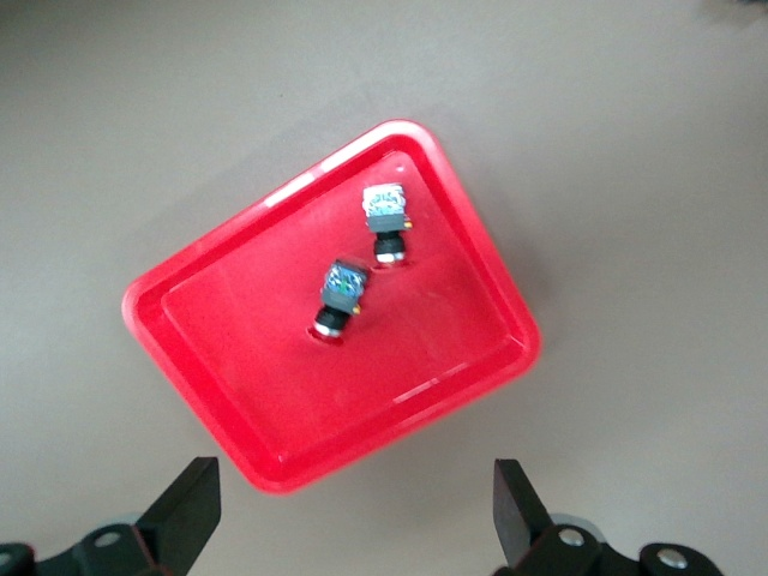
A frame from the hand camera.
L/R offset from the jaws to the red tray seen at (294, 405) ... 3.4 inches to the left.
the red tray distance along gripper axis ... 12.2 inches.
